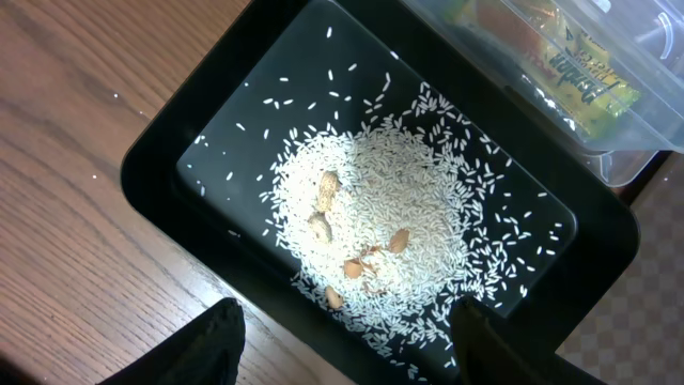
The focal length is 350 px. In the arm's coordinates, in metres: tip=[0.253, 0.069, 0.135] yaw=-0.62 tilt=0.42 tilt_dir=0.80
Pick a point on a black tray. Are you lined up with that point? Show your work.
Black tray: pixel (179, 194)
Going straight down, the gripper lands at: (328, 234)
Offset right in the picture: about -0.101 m
Offset up in the picture: about 0.026 m
Picture right, in the arm's axes = (cos(yaw), sin(yaw)) = (cos(-0.62), sin(-0.62)) = (0.814, -0.581)
Picture up, in the arm's axes = (-sin(yaw), cos(yaw)) = (0.581, 0.814)
Move = offset right * picture right + offset up * picture up = -0.101 * (0.814, -0.581) + 0.026 * (0.581, 0.814) = (-0.067, 0.080) m
Goal = tip + move = (0.253, 0.069) + (-0.067, 0.080) = (0.186, 0.149) m
Length of the move = sqrt((-0.067)^2 + 0.080^2) = 0.104 m
Lined up (within 0.02 m)? 0.104 >= 0.02, so no
